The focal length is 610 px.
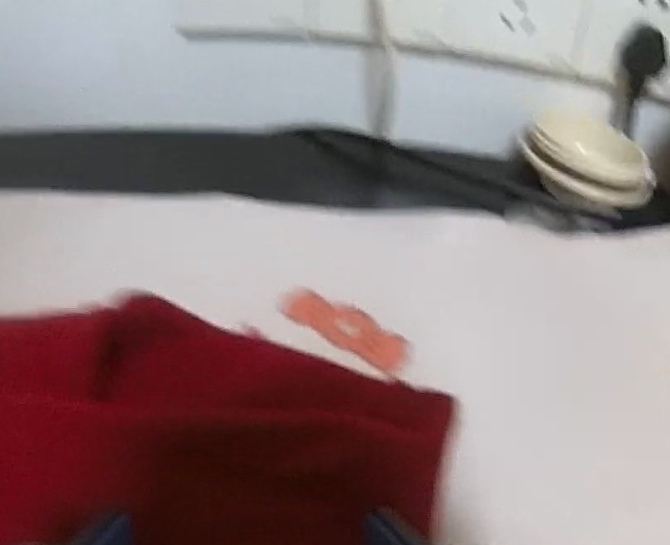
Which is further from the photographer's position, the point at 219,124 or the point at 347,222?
the point at 219,124

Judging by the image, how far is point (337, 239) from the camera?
0.314 metres

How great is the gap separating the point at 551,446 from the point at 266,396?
117mm

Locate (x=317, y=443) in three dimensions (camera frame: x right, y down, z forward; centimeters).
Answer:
(-0.5, 5.4, 19.5)

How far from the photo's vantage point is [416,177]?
37.5 centimetres

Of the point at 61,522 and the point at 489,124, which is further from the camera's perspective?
the point at 489,124

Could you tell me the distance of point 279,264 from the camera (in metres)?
0.296

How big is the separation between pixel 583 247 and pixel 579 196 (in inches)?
1.60

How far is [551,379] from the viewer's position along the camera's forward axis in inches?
10.25

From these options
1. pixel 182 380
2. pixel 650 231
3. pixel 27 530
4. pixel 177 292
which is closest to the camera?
pixel 27 530

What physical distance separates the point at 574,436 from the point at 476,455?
1.83 inches

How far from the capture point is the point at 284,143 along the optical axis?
0.395 metres

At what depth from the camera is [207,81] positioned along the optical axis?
1.280ft

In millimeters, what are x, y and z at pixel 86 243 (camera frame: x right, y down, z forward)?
(-124, -18, 298)

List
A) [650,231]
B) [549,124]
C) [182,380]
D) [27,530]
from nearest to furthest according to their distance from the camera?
[27,530], [182,380], [650,231], [549,124]

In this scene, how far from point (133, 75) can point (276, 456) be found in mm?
295

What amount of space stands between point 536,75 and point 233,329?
25.8cm

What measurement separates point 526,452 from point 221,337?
5.07 inches

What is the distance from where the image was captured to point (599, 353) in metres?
0.275

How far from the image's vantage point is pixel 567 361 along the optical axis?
269 millimetres

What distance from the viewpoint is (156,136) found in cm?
39.6

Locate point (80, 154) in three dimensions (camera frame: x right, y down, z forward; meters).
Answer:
(-0.158, -0.080, 0.373)

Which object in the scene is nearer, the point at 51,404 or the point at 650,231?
the point at 51,404
